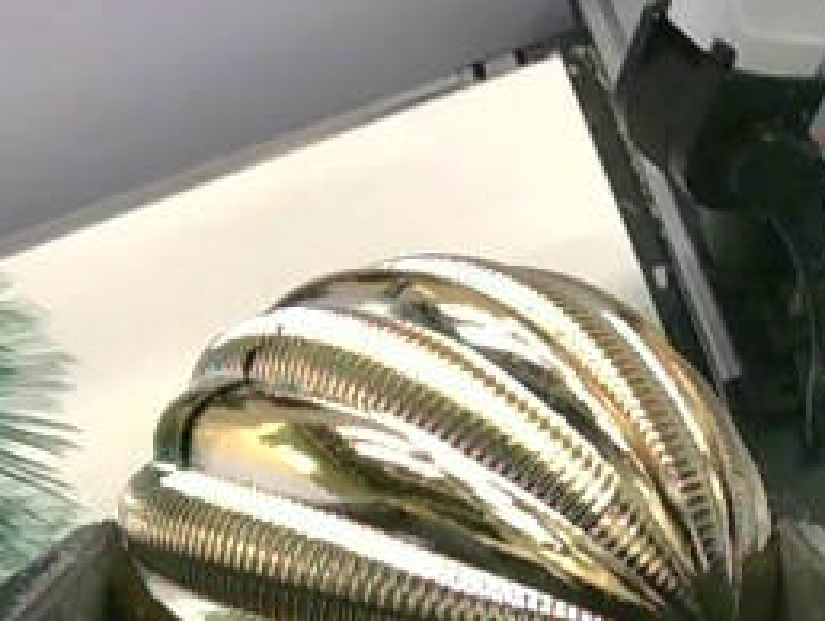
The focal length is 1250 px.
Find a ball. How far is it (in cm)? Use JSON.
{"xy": [449, 526], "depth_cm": 12.1}
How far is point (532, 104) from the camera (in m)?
0.787
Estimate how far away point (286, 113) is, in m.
0.903
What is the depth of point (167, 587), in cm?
12.8
